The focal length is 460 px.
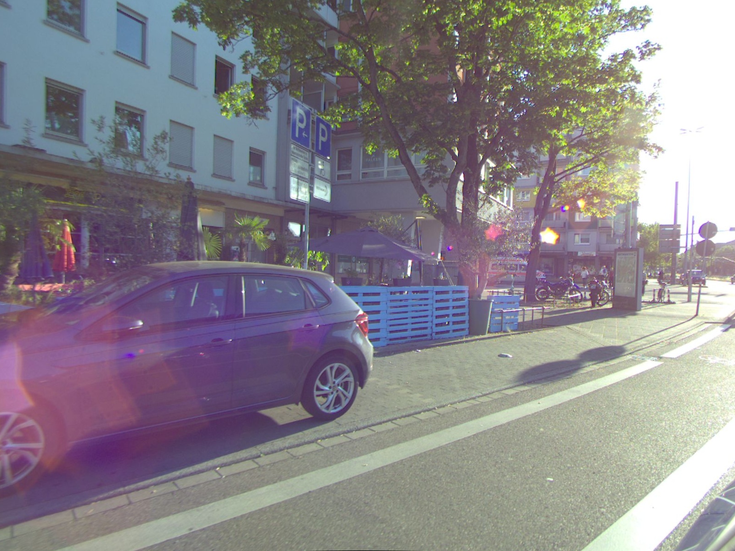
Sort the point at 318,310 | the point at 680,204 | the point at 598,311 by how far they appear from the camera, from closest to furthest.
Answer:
the point at 318,310 < the point at 598,311 < the point at 680,204

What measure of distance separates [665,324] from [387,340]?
9303 millimetres

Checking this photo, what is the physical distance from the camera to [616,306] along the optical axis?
1727 cm

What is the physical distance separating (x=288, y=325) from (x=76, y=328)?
5.28ft

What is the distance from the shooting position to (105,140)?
5.09m

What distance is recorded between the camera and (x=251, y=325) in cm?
386

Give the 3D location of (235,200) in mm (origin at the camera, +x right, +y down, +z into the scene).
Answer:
(-5299, -2894, 18231)

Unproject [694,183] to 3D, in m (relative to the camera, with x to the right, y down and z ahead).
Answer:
(30.37, -8.23, 42.48)

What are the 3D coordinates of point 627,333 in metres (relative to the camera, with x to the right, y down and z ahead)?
(6.14, 1.32, 10.85)

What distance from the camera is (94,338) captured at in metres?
3.11

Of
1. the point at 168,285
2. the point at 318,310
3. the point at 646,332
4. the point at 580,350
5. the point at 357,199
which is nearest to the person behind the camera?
the point at 168,285

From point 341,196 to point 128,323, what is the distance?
70.8ft

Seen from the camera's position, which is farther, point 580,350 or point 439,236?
point 439,236

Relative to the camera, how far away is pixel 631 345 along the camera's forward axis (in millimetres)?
9583

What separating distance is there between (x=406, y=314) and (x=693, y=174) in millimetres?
46138

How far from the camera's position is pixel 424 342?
27.1ft

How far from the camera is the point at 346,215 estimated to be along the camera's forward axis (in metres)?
24.4

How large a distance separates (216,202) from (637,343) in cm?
1419

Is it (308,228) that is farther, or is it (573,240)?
(573,240)

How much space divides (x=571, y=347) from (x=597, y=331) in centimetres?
281

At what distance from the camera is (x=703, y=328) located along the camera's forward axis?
12.5m

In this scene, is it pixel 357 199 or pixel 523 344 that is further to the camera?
pixel 357 199

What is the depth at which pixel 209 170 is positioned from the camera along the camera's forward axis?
17285 mm
